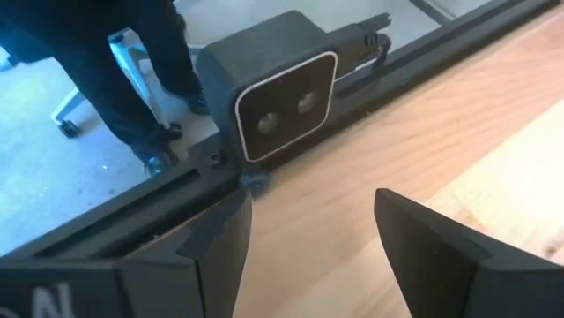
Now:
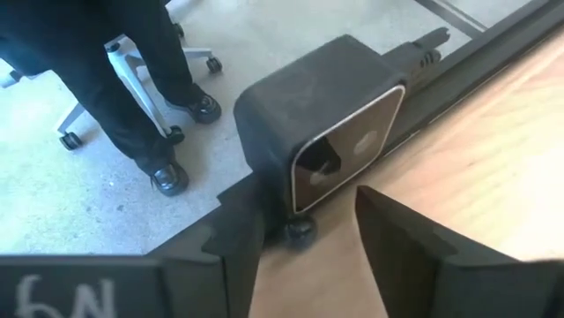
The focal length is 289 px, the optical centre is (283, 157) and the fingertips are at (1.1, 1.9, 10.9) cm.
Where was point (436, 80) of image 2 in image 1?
[391, 66]
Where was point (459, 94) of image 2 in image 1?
[409, 78]
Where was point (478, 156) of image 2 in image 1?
[418, 131]
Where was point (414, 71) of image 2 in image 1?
[359, 49]
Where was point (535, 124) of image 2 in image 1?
[471, 108]
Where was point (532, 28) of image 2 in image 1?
[486, 25]
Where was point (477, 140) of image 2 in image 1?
[419, 119]
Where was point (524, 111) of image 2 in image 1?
[463, 97]
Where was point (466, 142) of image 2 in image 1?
[410, 120]
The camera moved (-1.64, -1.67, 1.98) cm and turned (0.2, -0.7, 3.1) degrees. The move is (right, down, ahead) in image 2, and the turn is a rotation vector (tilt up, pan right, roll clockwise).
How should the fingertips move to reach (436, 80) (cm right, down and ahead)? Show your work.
Match in image 1: (391, 66)
Lens distortion: small
With the camera's turn undone = (391, 66) rotated by (-0.2, 0.7, -3.1) degrees = (390, 61)
Shift in x = 390 − 436 = -46 px
Pixels from centre = 390 − 283 = 107 px
Depth = (focal length × move right − pixels from centre × move ahead) ÷ shift = (289 × (-1.64) − 107 × 1.98) ÷ (-46) = (-473.96 − 211.86) ÷ (-46) = -685.82 ÷ (-46) = 14.9 cm
Right of the camera = (x − centre x) × depth ÷ focal length = (436 − 283) × 14.9 ÷ 289 = 7.9 cm
Down from the camera = (y − centre y) × depth ÷ focal length = (80 − 157) × 14.9 ÷ 289 = -4.0 cm
Offset = (right, down, depth) − fingertips = (7.9, -4.0, 14.9) − (1.1, 1.9, 10.9) = (6.8, -5.9, 4.0) cm
Would the fingertips close on that exact spot? no
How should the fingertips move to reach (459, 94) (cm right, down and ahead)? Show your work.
Match in image 1: (409, 78)
Lens distortion: small
With the camera's turn undone = (409, 78) rotated by (-0.2, 0.7, -3.1) degrees = (409, 72)
Shift in x = 409 − 459 = -50 px
Pixels from centre = 409 − 283 = 126 px
Depth = (focal length × move right − pixels from centre × move ahead) ÷ shift = (289 × (-1.64) − 126 × 1.98) ÷ (-50) = (-473.96 − 249.48) ÷ (-50) = -723.44 ÷ (-50) = 14.5 cm
Right of the camera = (x − centre x) × depth ÷ focal length = (459 − 283) × 14.5 ÷ 289 = 8.8 cm
Down from the camera = (y − centre y) × depth ÷ focal length = (94 − 157) × 14.5 ÷ 289 = -3.2 cm
Offset = (right, down, depth) − fingertips = (8.8, -3.2, 14.5) − (1.1, 1.9, 10.9) = (7.7, -5.1, 3.6) cm
Would the fingertips close on that exact spot? no
